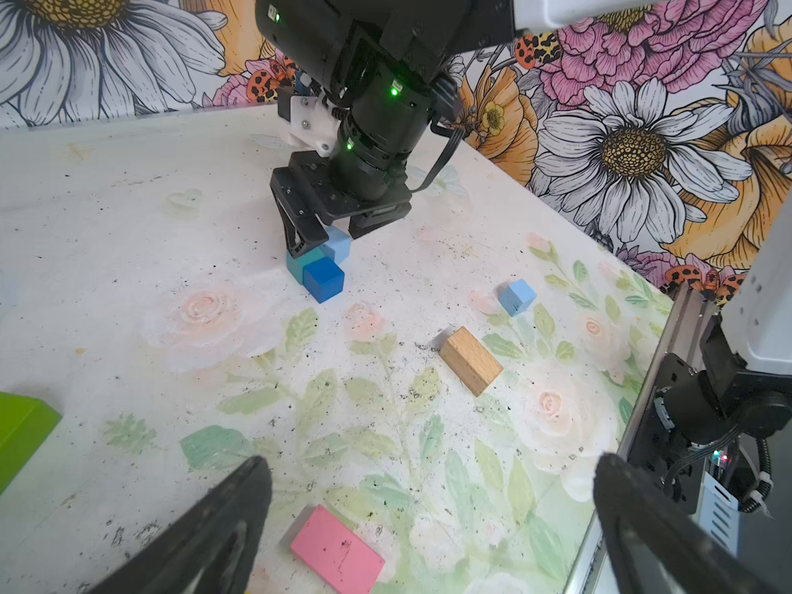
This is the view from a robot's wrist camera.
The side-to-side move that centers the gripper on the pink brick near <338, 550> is 65mm left.
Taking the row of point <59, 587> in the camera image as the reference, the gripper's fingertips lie above it.
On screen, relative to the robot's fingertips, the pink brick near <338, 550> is lower.
